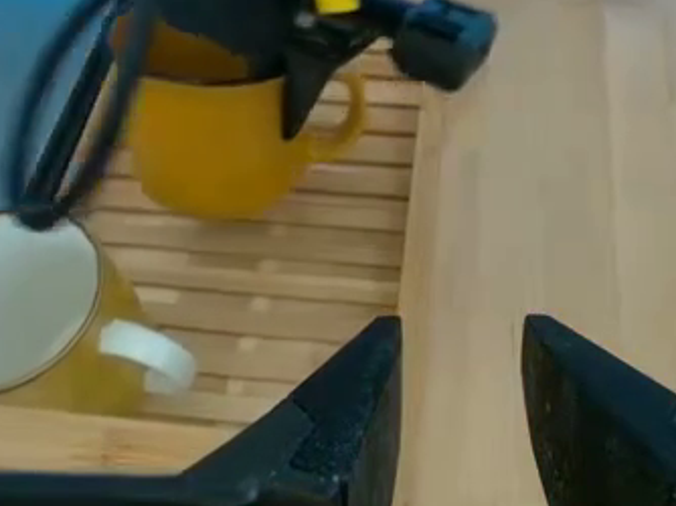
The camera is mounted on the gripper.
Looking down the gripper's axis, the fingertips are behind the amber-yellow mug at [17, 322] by 0.166 meters.
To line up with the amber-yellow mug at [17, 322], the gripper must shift left.
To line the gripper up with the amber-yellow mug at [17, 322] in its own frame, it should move 0.184 meters left and 0.087 meters down.
